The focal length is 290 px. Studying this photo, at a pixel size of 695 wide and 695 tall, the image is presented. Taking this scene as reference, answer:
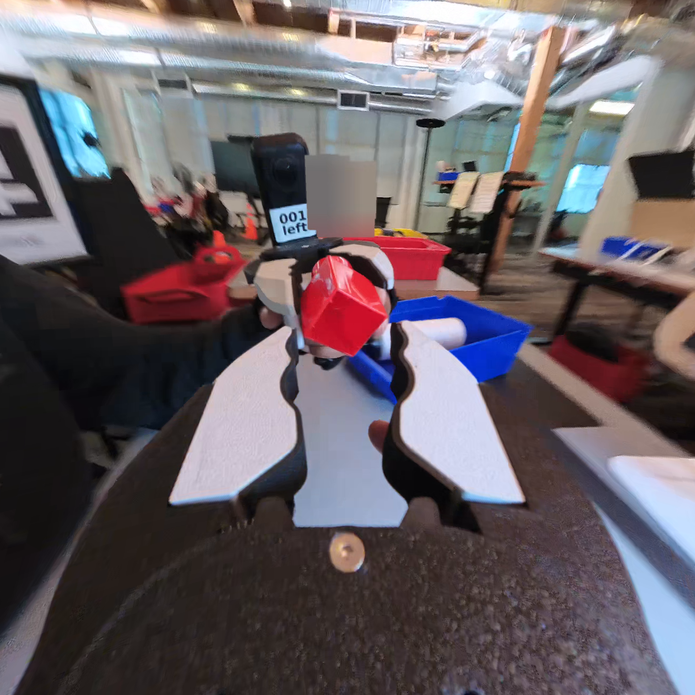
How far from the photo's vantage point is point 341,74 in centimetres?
456.9

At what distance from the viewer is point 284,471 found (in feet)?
0.227

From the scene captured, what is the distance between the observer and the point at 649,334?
260.7cm

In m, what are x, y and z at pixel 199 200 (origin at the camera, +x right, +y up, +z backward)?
(-1.949, 1.934, -3.842)

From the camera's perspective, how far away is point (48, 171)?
1.783ft

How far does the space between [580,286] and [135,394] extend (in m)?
2.689

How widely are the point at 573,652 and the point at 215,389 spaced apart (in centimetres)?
9.2

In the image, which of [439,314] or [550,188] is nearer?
[439,314]

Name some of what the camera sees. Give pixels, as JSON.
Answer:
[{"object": "blue bin", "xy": [481, 338]}]

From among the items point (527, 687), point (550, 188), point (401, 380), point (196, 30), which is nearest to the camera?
point (527, 687)

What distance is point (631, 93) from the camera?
3984mm

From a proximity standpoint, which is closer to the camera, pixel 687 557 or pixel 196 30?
pixel 687 557

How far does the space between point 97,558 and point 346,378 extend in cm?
49.3

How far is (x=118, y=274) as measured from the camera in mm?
895

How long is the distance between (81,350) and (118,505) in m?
0.384

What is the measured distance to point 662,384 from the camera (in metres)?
1.883

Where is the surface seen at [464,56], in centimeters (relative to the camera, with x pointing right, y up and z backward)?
(168.8, 419.3, -420.3)

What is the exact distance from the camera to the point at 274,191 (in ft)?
0.797
